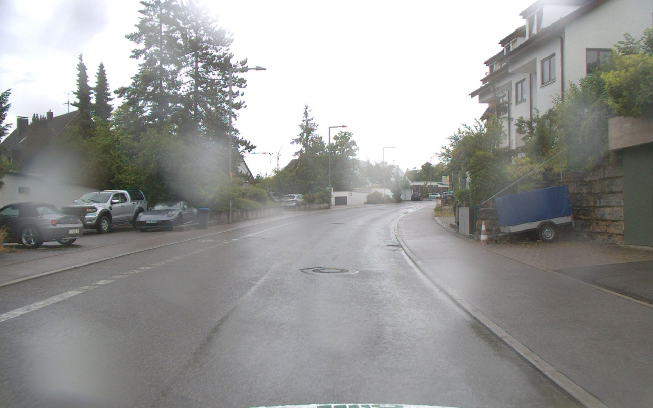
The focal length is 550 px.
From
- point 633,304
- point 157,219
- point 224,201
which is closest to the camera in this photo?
point 633,304

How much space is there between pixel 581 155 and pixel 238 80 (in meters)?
23.5

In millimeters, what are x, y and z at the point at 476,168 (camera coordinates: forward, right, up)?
(22202, 5862, 1255)

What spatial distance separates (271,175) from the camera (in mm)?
66094

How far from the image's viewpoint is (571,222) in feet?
58.0

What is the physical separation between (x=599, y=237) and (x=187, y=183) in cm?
2028

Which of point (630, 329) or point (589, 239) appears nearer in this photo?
point (630, 329)

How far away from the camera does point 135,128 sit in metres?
31.5

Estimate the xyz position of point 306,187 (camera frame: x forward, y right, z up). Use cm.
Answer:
(5894, -269, 137)

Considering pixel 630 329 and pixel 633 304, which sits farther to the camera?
pixel 633 304

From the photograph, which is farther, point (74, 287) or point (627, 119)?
point (627, 119)

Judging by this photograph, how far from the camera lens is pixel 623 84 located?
1322 centimetres

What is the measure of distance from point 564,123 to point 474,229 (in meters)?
4.79

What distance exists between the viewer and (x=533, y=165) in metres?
21.1

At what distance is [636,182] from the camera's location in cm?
1468

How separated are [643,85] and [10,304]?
1367 centimetres

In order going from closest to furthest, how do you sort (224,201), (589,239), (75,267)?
(75,267)
(589,239)
(224,201)

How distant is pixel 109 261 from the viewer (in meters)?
13.2

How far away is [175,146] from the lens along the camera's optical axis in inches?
1132

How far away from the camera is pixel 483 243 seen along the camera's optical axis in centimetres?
1797

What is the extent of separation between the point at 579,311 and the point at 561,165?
1497cm

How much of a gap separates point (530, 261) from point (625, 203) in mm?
4283

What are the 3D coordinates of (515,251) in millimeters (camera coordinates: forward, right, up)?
(15427, 5162, -1355)
